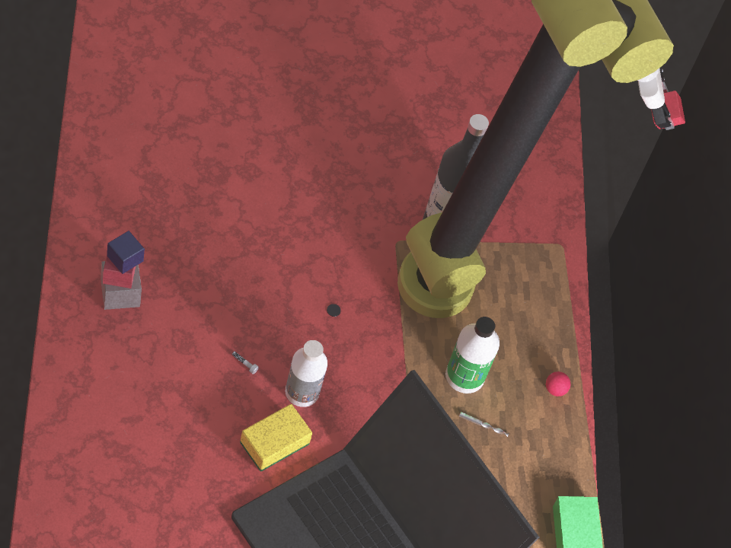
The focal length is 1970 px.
I want to know how far the coin seen at [333, 310] is from the camera. About 10.4 feet
I want to know how far the block seen at [126, 252] is from the camera. About 9.9 feet
I want to know how far the sponge seen at [276, 438] is from the camera. About 9.9 feet
I want to know how far the point at [92, 227] is from the camera. About 10.5 feet
I want to know how far the point at [462, 26] is from the camera. About 11.6 feet
I want to know how far the point at [477, 100] is from the camera. About 11.3 feet
